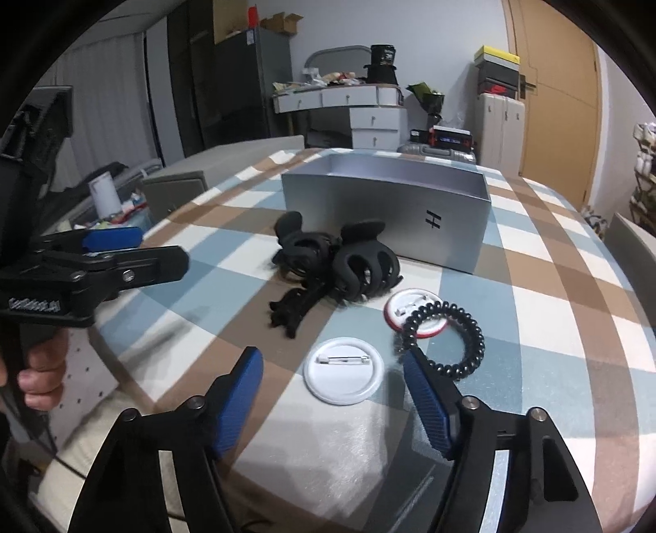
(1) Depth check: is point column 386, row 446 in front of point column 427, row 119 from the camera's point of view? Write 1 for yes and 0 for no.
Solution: 1
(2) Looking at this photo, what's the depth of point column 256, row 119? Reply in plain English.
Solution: 1.67 meters.
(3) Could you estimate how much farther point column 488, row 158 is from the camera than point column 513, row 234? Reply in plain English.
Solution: The gap is 0.98 meters.
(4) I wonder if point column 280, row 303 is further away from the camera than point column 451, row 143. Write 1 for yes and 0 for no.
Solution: 0
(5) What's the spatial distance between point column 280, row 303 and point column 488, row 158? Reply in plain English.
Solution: Roughly 1.66 meters in a straight line.
